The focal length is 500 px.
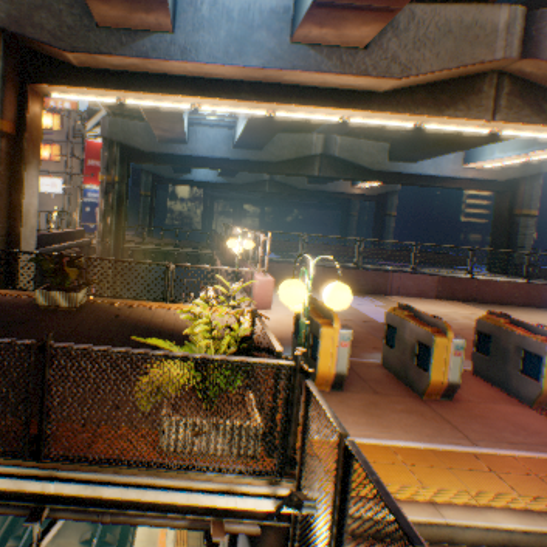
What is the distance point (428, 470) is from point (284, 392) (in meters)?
2.07

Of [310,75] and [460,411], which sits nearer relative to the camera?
[460,411]

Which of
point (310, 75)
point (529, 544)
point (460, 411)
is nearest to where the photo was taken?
point (529, 544)

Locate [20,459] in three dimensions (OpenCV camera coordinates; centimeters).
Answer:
(-255, 187, 472)

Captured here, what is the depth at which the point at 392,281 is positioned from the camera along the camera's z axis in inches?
822

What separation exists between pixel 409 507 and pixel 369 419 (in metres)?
2.13

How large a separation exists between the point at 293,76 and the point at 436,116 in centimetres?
481

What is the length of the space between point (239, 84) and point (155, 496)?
13049 mm

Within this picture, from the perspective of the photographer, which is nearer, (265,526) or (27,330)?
(265,526)

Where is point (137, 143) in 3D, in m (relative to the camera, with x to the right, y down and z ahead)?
(-9.94, -9.42, 34.26)

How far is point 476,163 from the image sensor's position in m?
36.5

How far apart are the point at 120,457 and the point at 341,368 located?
4.09 m

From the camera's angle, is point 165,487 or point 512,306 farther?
point 512,306

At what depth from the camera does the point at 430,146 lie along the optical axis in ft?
101

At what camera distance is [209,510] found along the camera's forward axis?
5291 millimetres

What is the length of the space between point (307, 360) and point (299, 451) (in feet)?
11.2

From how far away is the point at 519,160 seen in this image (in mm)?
33743

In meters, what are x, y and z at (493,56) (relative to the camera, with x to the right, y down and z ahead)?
(5.99, -6.11, 14.82)

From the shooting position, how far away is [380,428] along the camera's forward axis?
22.7 feet

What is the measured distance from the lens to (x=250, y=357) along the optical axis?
5335 mm

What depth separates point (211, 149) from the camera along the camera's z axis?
35.2 meters

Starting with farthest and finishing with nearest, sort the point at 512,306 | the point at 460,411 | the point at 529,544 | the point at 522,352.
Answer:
1. the point at 512,306
2. the point at 522,352
3. the point at 460,411
4. the point at 529,544

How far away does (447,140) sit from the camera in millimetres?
28906
